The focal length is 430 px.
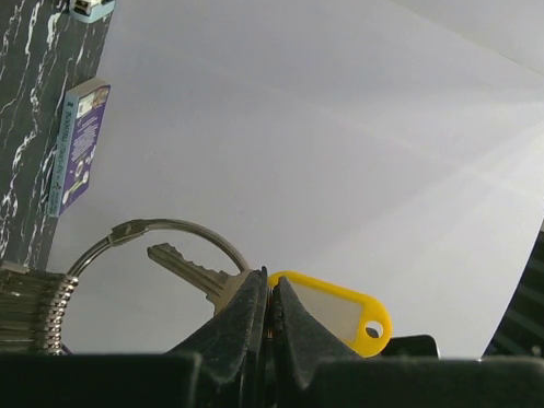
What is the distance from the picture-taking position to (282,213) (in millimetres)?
856

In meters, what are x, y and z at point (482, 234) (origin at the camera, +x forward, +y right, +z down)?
(0.921, 0.455, 0.067)

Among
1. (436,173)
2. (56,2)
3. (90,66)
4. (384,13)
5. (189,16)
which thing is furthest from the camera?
(436,173)

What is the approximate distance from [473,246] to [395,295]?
20.0 cm

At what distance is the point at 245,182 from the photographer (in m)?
0.836

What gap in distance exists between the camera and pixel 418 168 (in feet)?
2.876

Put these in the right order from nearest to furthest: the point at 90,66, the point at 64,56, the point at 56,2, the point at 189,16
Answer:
the point at 56,2 → the point at 64,56 → the point at 90,66 → the point at 189,16

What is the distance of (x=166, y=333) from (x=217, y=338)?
84.4 cm

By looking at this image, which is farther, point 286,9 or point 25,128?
point 286,9

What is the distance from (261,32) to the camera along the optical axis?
79.8 centimetres

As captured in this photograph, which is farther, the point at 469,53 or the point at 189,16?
the point at 469,53

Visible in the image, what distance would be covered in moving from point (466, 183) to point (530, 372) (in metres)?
0.948

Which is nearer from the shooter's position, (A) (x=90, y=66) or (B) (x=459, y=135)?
(A) (x=90, y=66)

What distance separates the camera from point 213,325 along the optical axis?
0.094m

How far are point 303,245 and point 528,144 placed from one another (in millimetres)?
522

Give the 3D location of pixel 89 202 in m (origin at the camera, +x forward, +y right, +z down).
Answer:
(0.795, -0.339, -0.002)

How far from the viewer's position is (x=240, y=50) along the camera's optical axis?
0.797 m

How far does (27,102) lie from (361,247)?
2.115 ft

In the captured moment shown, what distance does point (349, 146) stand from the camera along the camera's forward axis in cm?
85.2

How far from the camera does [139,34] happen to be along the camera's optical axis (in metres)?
0.761

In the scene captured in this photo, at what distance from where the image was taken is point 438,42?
0.850 m

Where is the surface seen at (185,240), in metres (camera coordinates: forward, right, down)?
(0.840, -0.169, 0.071)

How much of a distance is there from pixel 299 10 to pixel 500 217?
599 mm
